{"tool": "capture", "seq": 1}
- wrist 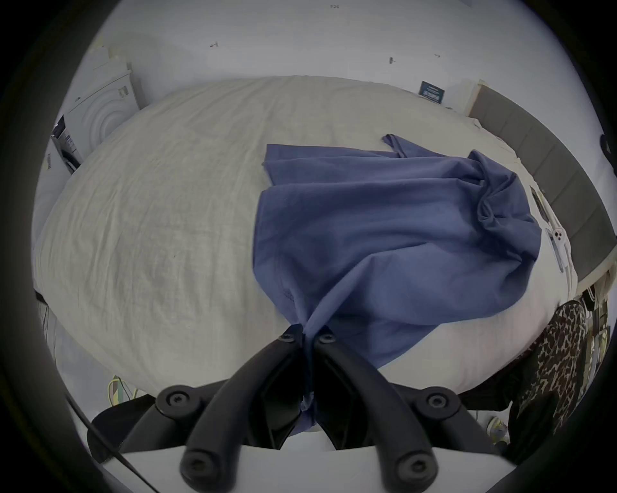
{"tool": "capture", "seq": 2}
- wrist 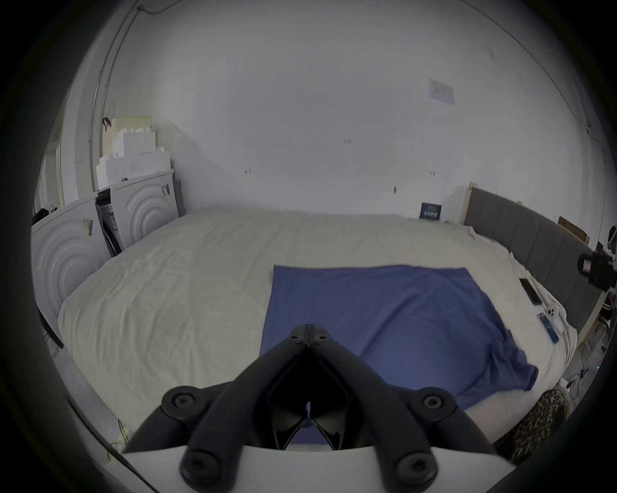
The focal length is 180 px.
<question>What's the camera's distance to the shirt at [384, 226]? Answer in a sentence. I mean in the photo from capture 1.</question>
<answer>The distance between the lens and the shirt at [384, 226] is 153 mm.</answer>
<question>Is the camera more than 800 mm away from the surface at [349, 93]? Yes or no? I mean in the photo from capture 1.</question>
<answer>no</answer>
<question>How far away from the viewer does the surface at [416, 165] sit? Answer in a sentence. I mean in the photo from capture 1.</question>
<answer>The z-distance from the camera to the surface at [416, 165] is 187 mm.</answer>
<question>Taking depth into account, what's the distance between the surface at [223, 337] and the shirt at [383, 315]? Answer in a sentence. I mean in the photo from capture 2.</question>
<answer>The segment joining the surface at [223, 337] and the shirt at [383, 315] has a length of 354 mm.</answer>
